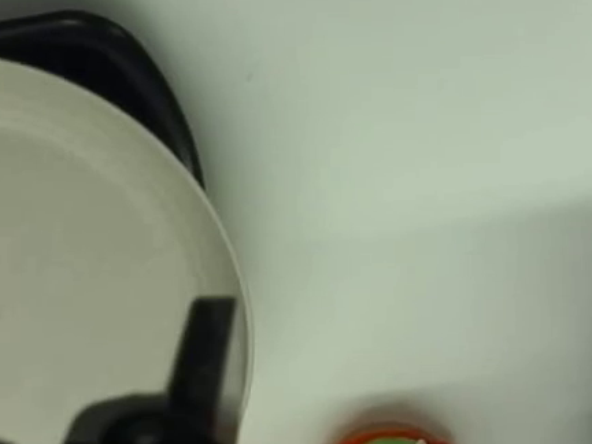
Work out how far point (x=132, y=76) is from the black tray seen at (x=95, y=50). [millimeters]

18 mm

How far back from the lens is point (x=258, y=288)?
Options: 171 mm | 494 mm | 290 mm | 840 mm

494 mm

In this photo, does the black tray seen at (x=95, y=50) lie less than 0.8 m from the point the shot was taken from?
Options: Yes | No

Yes

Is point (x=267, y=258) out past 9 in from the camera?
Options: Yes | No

Yes

